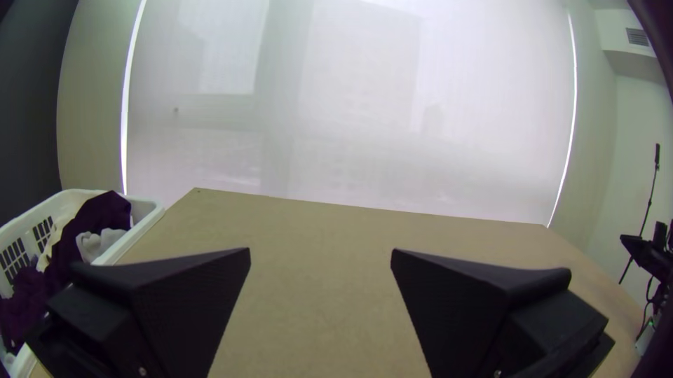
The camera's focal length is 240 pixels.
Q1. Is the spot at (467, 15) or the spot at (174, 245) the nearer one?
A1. the spot at (174, 245)

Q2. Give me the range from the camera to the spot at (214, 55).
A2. 55.2 cm

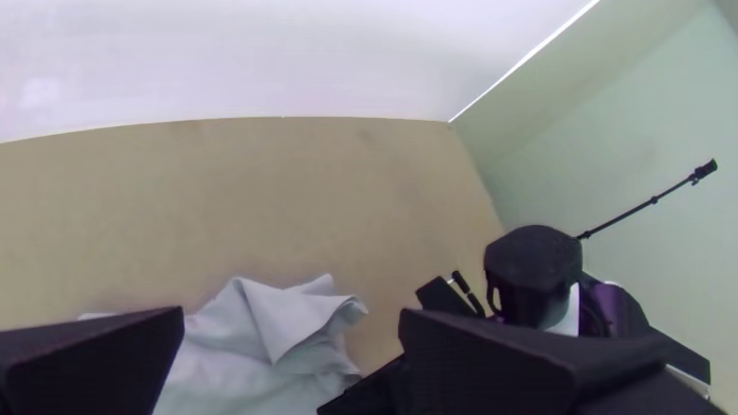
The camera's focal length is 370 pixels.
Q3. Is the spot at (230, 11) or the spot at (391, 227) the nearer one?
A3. the spot at (230, 11)

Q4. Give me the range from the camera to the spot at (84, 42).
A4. 33.8 cm

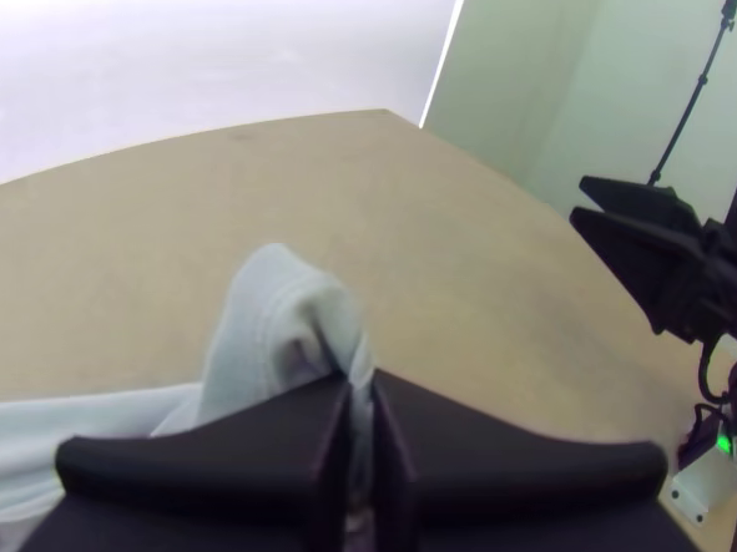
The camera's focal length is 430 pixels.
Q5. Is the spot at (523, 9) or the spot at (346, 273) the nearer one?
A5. the spot at (346, 273)

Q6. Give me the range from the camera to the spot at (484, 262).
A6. 44.8 cm

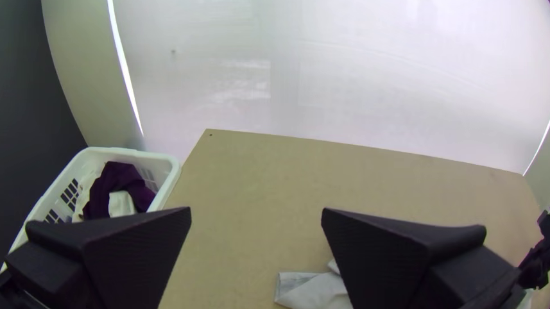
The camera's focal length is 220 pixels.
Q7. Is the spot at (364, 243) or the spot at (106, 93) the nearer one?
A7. the spot at (364, 243)

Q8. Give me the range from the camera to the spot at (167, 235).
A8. 7.7 cm

